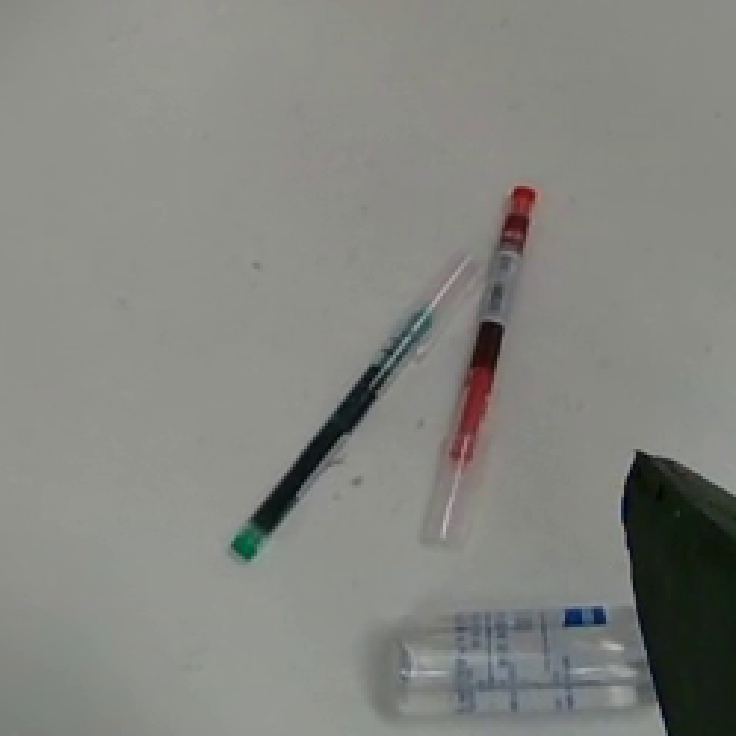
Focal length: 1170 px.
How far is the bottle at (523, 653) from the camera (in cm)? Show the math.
Physical size ≈ 3.3 cm
Opposite edges: (522, 611), (525, 714)
Size in pixels = √((525 − 522)² + (714 − 611)²) = 103 px
Depth = focal length × physical size ÷ size in pixels = 1170 × 3.3 ÷ 103 = 37.5 cm
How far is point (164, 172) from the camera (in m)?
0.487
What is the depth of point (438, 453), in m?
0.422
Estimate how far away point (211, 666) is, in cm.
40.6
